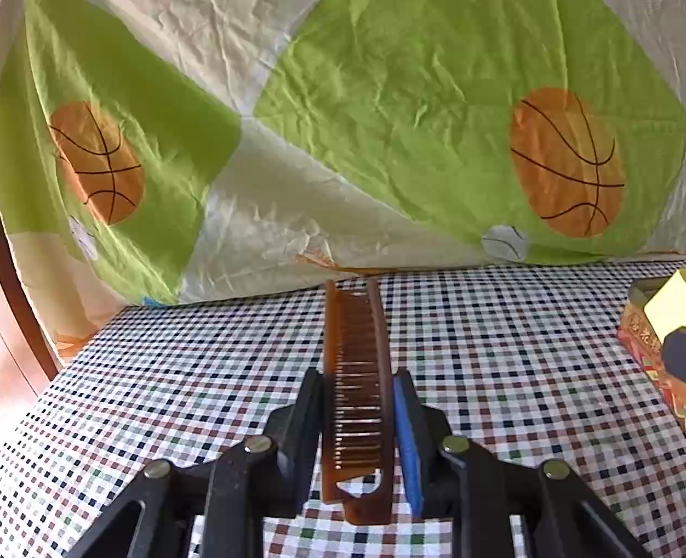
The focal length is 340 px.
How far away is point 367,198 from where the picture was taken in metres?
0.324

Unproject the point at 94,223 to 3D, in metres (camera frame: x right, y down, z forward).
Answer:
(-0.296, -0.070, 0.315)

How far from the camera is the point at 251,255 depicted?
0.350 meters

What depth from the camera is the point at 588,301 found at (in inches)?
10.76

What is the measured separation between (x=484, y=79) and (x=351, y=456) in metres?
0.303

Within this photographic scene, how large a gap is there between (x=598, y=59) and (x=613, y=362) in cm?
29.8

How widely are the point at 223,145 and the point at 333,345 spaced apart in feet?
0.879

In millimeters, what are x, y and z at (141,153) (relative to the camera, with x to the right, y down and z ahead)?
(-214, -135, 292)

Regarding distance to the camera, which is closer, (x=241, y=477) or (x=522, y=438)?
(x=241, y=477)

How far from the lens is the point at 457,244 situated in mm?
345

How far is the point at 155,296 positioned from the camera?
36.2 cm

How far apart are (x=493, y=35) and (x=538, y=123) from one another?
0.310 ft

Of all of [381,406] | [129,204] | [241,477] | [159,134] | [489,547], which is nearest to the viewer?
[489,547]

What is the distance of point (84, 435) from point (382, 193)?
0.355 meters

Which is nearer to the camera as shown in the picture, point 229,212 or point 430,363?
point 430,363

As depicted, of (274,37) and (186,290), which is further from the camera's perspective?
(186,290)

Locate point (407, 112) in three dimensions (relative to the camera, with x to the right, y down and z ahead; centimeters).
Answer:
(5.5, -14.7, 26.5)

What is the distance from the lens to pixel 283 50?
9.59 inches

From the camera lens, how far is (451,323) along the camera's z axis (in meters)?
0.285

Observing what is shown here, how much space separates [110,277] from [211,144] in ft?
0.727

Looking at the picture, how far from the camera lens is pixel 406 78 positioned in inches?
9.84

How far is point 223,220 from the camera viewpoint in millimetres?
334

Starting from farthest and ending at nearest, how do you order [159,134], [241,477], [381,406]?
[159,134], [381,406], [241,477]
